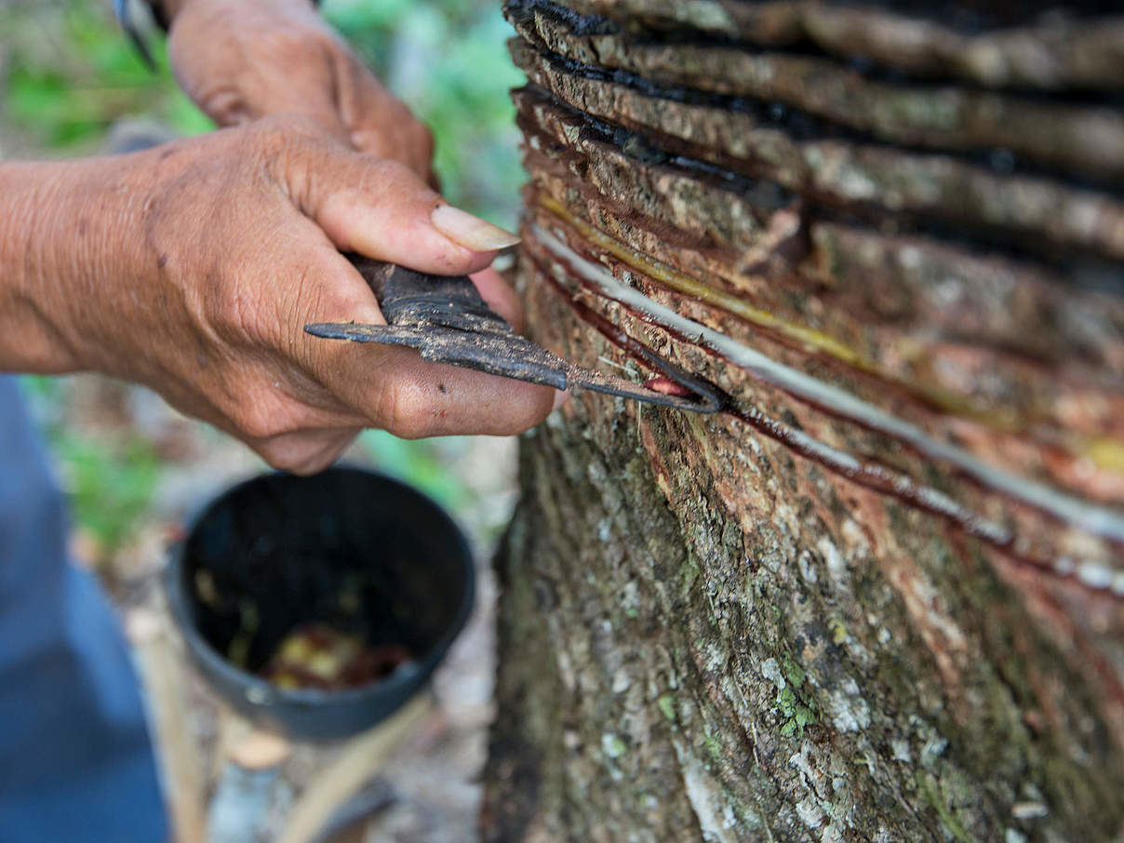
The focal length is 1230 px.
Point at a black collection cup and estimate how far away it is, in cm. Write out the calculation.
Location: (319, 580)
Opposite edges: (171, 607), (472, 571)
Apparent span = sqrt((472 - 171)**2 + (607 - 571)**2) = 303 px
True span ~ 13.0 cm
Distance from the camera = focal length * true span / apparent span = 1230 * 13.0 / 303 = 52.8 cm
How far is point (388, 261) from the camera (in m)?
0.274
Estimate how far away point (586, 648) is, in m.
0.305
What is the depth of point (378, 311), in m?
0.258
